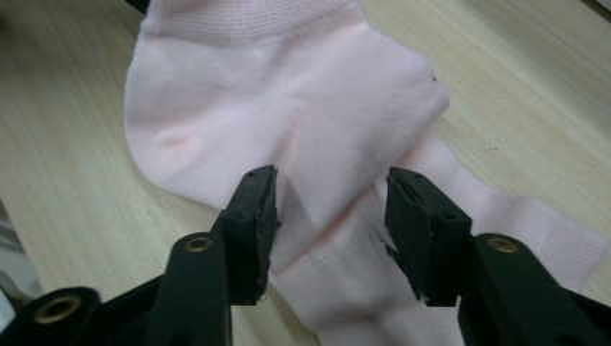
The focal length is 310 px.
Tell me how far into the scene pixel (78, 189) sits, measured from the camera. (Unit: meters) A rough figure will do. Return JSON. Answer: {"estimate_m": 0.12}
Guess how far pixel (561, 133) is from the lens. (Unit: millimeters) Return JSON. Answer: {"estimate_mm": 121}
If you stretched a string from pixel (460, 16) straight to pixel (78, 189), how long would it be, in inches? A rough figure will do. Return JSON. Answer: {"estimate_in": 7}
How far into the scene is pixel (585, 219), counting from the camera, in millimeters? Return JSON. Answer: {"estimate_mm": 111}
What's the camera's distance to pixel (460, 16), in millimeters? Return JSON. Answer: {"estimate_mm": 141}
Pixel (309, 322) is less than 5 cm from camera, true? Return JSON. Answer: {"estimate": false}
